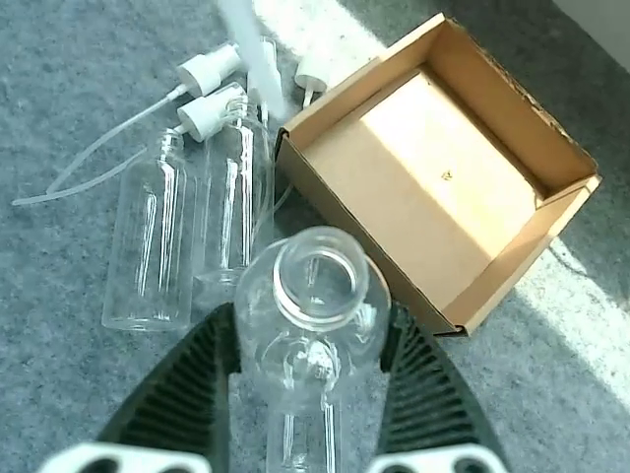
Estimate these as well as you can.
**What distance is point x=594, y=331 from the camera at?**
30 cm.

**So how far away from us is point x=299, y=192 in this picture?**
29 cm.

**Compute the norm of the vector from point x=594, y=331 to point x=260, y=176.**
25 cm.

